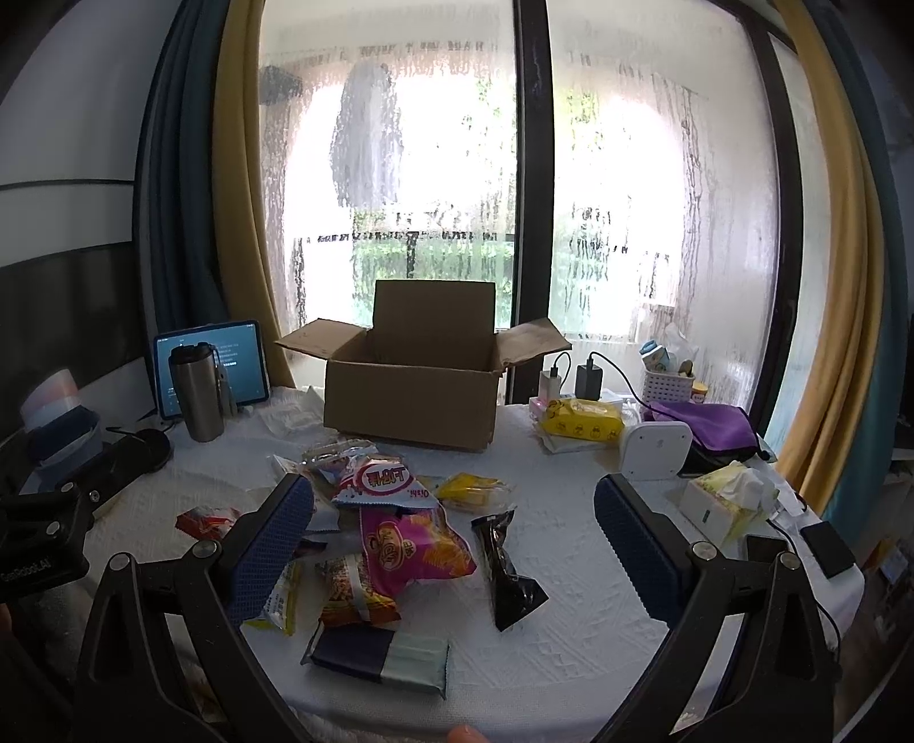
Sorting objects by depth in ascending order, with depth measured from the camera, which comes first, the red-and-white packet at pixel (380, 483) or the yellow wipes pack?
the red-and-white packet
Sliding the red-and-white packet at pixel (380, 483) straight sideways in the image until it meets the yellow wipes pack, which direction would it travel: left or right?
right
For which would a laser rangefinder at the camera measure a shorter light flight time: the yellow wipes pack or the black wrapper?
the black wrapper
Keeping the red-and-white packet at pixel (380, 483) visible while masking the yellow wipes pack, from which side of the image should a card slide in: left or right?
right
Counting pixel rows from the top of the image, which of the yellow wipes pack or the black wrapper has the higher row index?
the black wrapper
